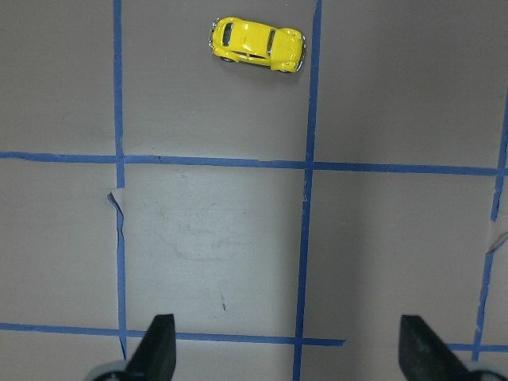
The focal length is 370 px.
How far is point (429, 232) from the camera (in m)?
0.479
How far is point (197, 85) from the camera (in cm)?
46.0
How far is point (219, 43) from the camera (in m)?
0.429
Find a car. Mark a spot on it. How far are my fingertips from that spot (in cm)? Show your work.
Where the fingertips would meet: pixel (284, 324), depth ≈ 16.0 cm
Car: pixel (236, 40), depth ≈ 42.2 cm
Forward = object depth − fingertip depth = 42.2 − 16.0 = 26.2 cm
Right of the fingertips ≈ -3.4 cm
Down from the fingertips ≈ -23.1 cm
Distance = √(forward² + right² + down²) = √(26.2² + (-3.4)² + (-23.1)²) = 35.1 cm
